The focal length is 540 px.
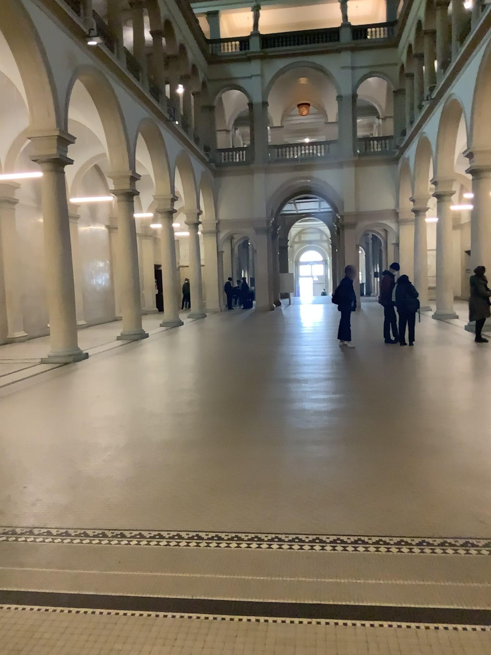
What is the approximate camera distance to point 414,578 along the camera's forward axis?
2787 millimetres

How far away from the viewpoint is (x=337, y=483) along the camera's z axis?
4074 millimetres

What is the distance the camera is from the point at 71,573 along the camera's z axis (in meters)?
2.96

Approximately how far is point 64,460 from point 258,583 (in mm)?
2526

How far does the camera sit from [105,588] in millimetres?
2818

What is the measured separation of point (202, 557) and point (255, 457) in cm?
165

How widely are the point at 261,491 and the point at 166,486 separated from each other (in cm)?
74

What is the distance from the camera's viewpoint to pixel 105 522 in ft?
11.7

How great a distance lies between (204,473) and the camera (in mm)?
4383

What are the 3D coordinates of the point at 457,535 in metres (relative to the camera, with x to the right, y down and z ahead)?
(1.27, 1.28, 3.22)

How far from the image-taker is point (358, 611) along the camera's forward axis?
2533 mm

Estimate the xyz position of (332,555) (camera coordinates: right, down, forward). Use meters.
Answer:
(0.49, 1.31, 3.03)

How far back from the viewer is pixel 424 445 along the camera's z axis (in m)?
4.78

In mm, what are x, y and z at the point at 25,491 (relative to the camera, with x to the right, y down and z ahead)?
(-1660, 1296, 4109)

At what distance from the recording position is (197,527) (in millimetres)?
3467
